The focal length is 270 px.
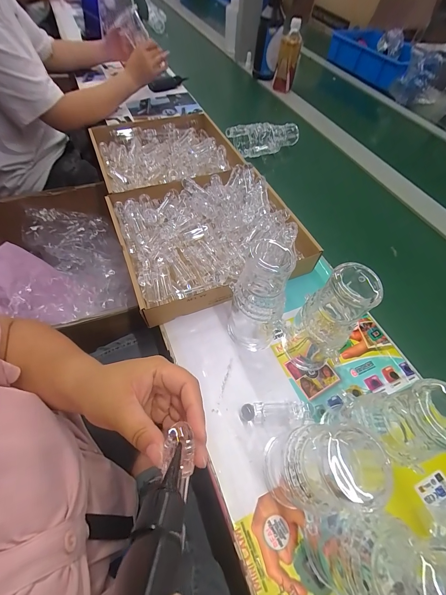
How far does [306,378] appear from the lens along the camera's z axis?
39.4 centimetres

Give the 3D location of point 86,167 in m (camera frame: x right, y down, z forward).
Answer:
(-0.453, -0.433, 0.885)

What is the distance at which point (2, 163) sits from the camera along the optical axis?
74.6 centimetres

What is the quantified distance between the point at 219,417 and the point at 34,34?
1156 millimetres

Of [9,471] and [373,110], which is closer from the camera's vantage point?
[9,471]

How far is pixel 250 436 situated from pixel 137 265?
31.9cm

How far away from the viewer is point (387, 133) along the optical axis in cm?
105.5

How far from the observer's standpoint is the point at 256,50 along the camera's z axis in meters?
1.000

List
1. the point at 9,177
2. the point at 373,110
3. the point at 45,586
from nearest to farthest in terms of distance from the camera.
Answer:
1. the point at 45,586
2. the point at 9,177
3. the point at 373,110

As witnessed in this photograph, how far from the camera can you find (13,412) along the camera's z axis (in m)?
0.236

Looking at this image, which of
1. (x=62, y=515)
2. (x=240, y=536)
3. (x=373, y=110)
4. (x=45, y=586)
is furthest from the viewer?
(x=373, y=110)

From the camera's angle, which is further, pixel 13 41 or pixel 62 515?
pixel 13 41

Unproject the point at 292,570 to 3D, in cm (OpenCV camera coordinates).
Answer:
(7.3, 28.7, 28.0)

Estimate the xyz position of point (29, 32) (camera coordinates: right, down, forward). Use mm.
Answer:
(-568, -777, 782)

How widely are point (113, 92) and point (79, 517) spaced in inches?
38.17

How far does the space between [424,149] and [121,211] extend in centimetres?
124.7

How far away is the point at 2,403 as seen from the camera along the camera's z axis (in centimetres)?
23.4

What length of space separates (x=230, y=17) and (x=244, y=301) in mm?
1329

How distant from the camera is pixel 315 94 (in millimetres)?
1250

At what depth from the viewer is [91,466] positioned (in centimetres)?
38.2

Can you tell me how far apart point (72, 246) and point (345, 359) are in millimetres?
718

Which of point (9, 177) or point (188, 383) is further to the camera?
point (9, 177)

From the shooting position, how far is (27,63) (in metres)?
0.584
